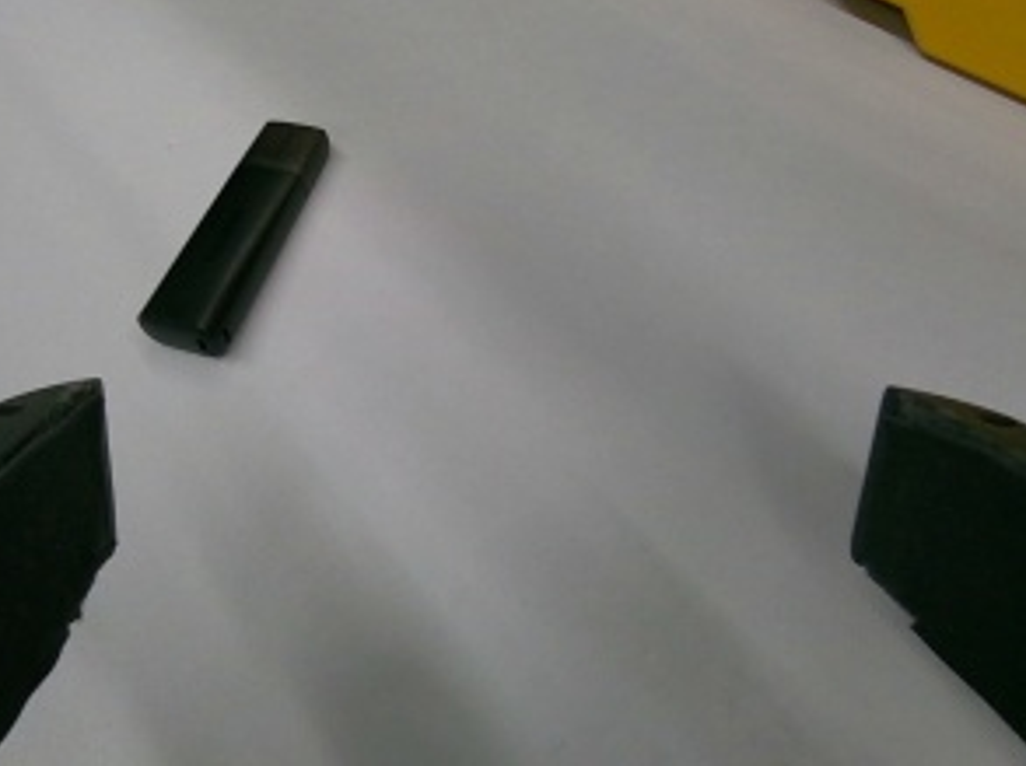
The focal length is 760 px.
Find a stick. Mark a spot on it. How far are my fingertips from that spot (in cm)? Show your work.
Where the fingertips would meet: pixel (465, 390), depth ≈ 11.2 cm
Stick: pixel (236, 239), depth ≈ 16.0 cm
Ahead = object depth − fingertip depth = 16.0 − 11.2 = 4.8 cm
Right of the fingertips ≈ -4.4 cm
Down from the fingertips ≈ -2.9 cm
Straight-line distance = √(ahead² + right² + down²) = √(4.8² + (-4.4)² + (-2.9)²) = 7.1 cm
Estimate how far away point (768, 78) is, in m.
0.18
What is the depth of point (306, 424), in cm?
14.5
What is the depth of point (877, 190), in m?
0.16
